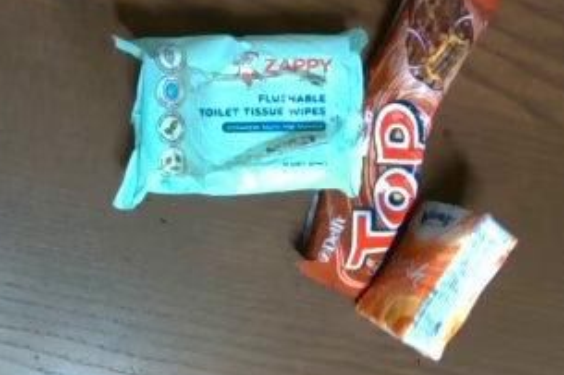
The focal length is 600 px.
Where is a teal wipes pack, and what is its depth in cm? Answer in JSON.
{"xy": [250, 102], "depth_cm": 27.4}
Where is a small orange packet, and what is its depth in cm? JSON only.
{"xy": [418, 298], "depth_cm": 28.6}
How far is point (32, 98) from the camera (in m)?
0.282
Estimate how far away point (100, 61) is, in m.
0.286
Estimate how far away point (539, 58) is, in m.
0.334
